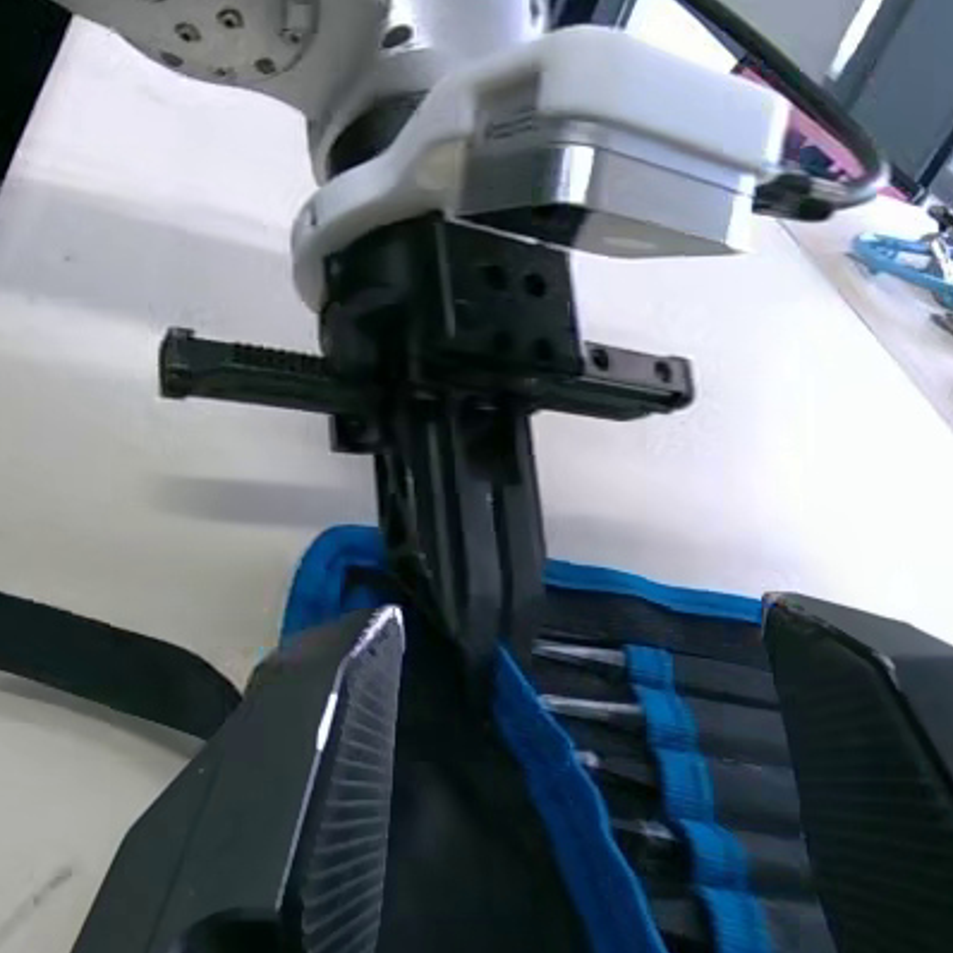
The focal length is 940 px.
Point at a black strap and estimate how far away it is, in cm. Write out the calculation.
Location: (140, 676)
Opposite edges: (89, 699), (111, 629)
Size in the image = sqrt((111 - 89)^2 + (699 - 629)^2) = 73 px
Actual size: about 1.4 cm
Depth = focal length * actual size / size in the image = 940 * 1.4 / 73 = 18.0 cm
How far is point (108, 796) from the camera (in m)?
0.16
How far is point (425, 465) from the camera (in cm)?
19.1
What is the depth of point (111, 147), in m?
0.33
